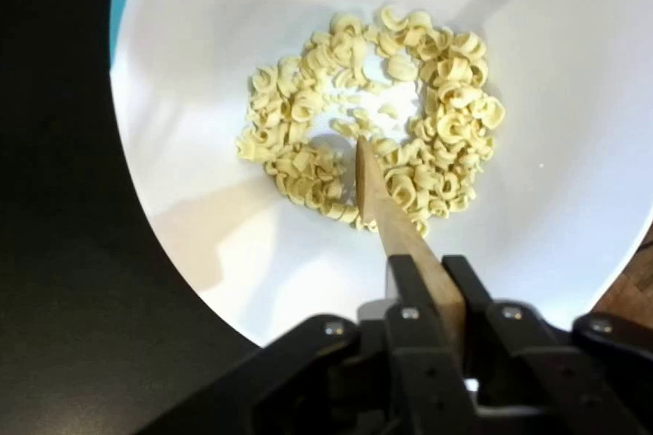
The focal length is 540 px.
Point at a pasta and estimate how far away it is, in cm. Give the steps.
Position in the image: (431, 166)
Opposite edges: (259, 66), (487, 160)
Size in pixels = √((487 - 259)² + (160 - 66)²) = 247 px
Physical size ≈ 16.8 cm
Distance = focal length × physical size / size in pixels = 540 × 16.8 / 247 = 36.7 cm
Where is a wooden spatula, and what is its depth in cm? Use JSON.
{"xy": [447, 296], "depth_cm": 14.3}
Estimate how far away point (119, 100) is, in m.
0.254
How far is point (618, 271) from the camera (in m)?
0.294
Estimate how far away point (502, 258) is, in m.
0.362
